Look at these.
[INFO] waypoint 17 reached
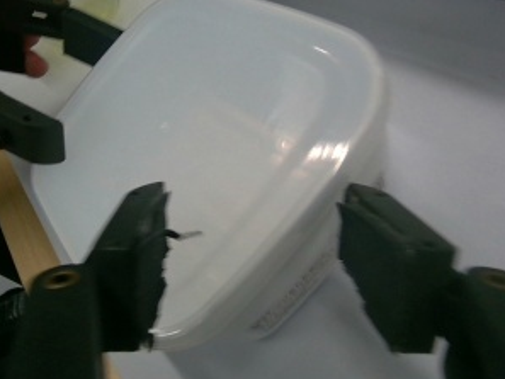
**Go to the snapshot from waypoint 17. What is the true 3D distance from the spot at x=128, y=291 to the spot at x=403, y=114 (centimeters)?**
Around 14.3 cm.

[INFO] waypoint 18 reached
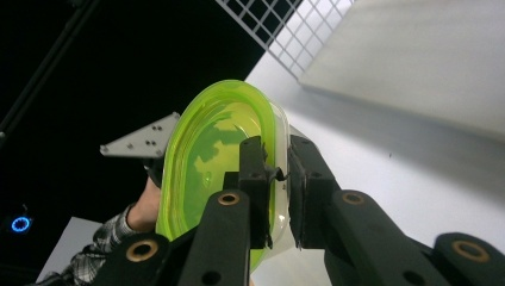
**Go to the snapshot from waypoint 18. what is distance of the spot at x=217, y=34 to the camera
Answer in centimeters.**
Roughly 111.4 cm.

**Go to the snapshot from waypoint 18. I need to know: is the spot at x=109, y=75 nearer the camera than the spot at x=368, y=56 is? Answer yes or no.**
no

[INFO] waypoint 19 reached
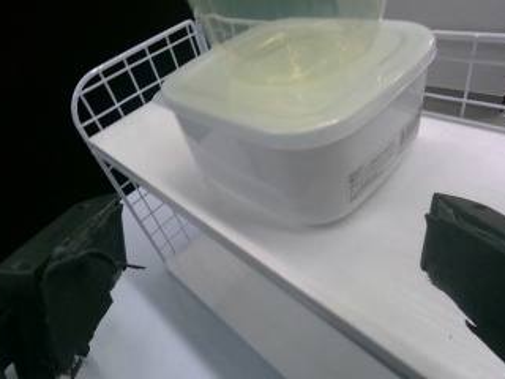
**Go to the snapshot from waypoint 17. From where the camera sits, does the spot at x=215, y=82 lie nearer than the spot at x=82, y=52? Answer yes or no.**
yes

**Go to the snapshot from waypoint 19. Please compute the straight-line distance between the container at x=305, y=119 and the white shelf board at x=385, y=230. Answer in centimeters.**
It comes to 7.0 cm.

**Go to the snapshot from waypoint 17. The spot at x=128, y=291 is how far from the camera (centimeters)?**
6.8 cm.

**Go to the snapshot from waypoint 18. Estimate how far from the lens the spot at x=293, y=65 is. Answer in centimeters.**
Around 44.6 cm.

